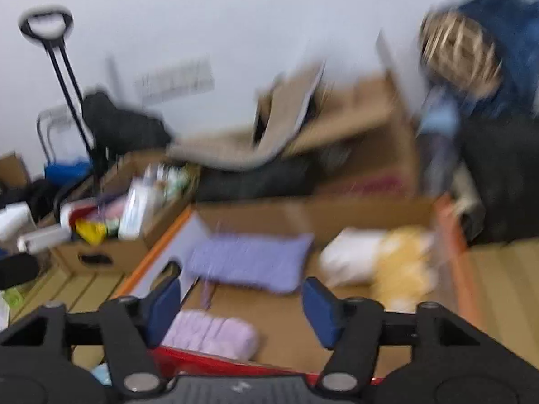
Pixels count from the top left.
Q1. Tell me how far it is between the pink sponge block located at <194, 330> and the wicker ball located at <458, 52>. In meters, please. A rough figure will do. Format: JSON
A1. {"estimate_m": 0.72}

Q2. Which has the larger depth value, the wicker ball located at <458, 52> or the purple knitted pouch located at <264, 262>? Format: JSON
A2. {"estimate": "wicker ball"}

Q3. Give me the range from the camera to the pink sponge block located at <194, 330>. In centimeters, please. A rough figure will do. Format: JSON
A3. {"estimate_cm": 30}

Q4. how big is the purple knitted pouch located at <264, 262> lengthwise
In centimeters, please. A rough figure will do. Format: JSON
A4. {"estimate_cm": 15}

